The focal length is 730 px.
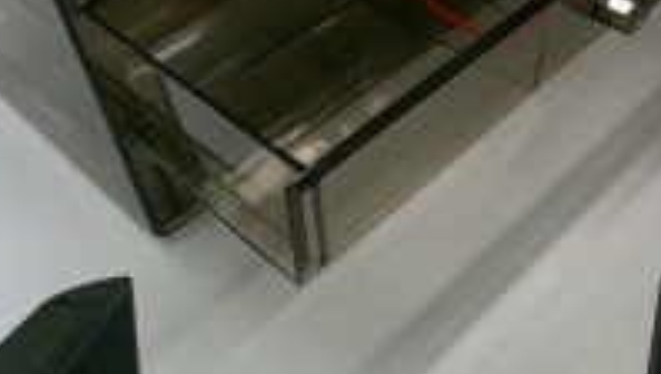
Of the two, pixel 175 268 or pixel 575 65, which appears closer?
pixel 175 268

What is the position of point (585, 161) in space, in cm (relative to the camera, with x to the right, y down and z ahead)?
(7.5, -0.7, 21.5)

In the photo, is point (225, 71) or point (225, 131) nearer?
point (225, 131)

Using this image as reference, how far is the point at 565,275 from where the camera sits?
187 millimetres

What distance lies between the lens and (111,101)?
17.2cm

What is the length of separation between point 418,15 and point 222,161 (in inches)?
4.30

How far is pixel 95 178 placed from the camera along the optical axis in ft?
0.73

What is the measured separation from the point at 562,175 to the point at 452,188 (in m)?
0.03

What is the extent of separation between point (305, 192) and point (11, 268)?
4.65 inches

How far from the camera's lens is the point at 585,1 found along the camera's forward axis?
0.18 meters

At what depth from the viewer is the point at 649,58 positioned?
0.24 m

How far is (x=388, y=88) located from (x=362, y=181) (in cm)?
10.5

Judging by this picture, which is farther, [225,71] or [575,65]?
[575,65]

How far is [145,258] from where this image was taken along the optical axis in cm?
20.5

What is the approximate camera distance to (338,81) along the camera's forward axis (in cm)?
22.7

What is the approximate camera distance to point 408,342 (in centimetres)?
17.8

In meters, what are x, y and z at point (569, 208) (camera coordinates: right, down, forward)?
(0.067, 0.006, 0.204)

